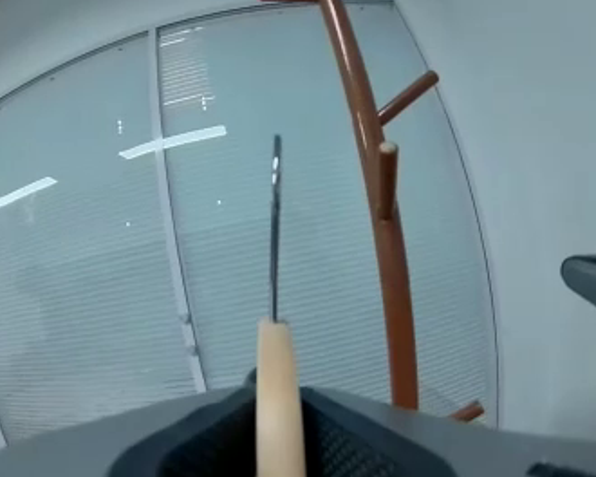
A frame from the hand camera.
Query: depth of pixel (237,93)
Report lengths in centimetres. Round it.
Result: 90 cm
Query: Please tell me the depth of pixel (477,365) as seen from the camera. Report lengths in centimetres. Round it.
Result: 89 cm
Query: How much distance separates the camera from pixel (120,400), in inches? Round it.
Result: 29 in
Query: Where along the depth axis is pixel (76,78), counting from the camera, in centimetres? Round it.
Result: 84 cm
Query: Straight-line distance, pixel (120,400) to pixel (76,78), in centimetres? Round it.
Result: 128 cm
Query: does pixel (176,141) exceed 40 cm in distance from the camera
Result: Yep
